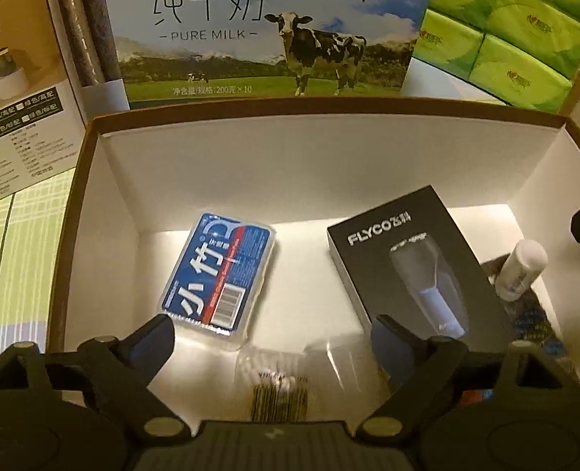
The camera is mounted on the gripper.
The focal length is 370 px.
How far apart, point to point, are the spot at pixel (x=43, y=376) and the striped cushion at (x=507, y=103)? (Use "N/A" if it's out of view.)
N/A
How much distance separates the camera from the spot at pixel (x=125, y=33)?
about 21.9 cm
Locate the small white bottle and estimate the distance from the camera (cm). (Use "N/A" if it's out of view.)
(x=522, y=270), 20.3 cm
I want to know how far the spot at pixel (x=574, y=145) is from the camera.
about 21.5 cm
I want to know how far the black FLYCO box is from the camera. (Use "N/A" if it's out of view.)
about 20.2 cm
